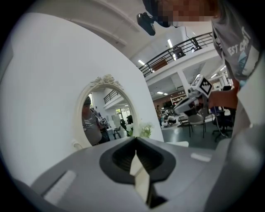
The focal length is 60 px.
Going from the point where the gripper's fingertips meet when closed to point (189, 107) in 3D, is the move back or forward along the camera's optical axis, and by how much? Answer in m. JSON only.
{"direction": "forward", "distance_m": 0.089}

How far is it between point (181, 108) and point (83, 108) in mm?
506

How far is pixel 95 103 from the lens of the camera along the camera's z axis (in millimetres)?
403

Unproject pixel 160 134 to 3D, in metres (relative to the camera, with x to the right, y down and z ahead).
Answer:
(0.523, 0.544, 1.103)

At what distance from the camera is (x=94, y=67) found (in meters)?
0.42

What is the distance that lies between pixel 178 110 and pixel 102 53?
85.2cm

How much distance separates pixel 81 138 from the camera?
26.5 centimetres

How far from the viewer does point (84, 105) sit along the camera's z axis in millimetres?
324

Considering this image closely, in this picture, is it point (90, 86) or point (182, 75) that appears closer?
point (90, 86)

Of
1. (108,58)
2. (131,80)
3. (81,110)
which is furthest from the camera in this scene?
(131,80)

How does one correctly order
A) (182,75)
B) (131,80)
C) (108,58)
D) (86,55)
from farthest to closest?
(182,75) > (131,80) > (108,58) > (86,55)

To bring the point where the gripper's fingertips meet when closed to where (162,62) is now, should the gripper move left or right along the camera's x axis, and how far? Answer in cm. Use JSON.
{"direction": "right", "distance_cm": 152.2}

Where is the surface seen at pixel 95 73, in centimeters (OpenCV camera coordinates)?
(-30.1, -26.7, 42.2)

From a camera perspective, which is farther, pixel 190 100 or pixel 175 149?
pixel 190 100

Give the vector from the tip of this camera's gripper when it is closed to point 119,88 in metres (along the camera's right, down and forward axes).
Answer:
(-0.134, -0.228, 0.447)

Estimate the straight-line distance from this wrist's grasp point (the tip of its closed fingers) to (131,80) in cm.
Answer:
79.1

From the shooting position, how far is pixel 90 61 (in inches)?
15.98

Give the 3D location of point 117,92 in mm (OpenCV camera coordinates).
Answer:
(-152, -131, 556)

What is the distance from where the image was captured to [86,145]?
0.901 ft

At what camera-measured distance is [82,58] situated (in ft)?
1.16

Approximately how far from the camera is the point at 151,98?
1.23 metres

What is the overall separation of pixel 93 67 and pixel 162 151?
25.09 inches

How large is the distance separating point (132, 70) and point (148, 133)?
2.993ft

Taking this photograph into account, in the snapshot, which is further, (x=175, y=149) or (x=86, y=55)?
(x=86, y=55)

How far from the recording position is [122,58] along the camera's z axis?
2.556 ft

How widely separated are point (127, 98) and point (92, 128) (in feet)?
1.32

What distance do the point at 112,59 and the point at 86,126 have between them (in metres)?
0.74
